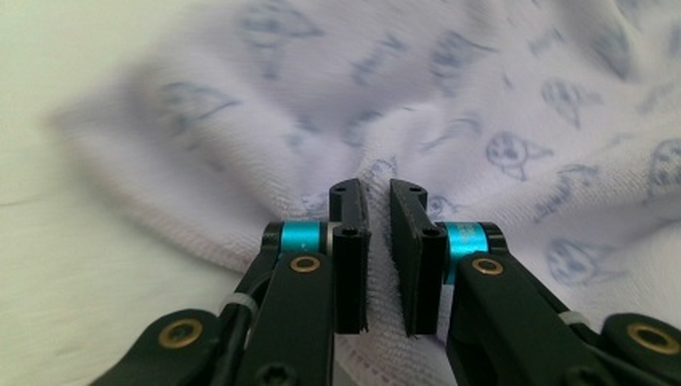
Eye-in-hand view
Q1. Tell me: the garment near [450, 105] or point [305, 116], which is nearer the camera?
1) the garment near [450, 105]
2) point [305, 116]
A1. 2

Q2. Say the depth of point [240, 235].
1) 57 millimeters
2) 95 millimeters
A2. 2

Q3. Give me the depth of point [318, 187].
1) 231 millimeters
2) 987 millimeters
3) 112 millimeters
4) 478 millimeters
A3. 3

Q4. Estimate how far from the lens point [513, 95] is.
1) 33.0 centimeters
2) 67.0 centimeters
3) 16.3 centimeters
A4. 3

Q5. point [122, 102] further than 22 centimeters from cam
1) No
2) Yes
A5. 1

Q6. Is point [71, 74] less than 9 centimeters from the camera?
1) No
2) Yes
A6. 1

